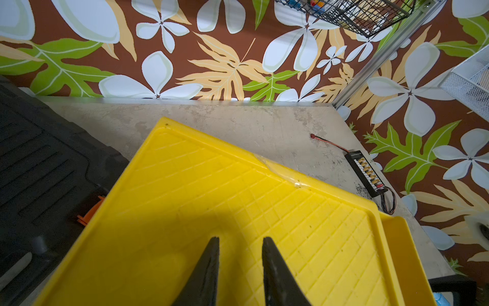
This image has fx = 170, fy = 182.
**How far apart sideways are the gripper tips and the black tool case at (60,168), and in what direction in centimeters? No need to be exact.**
left 23 centimeters

**If the gripper moves 6 centimeters in the direction it points, is it still short of the black tool case, or not?**
yep

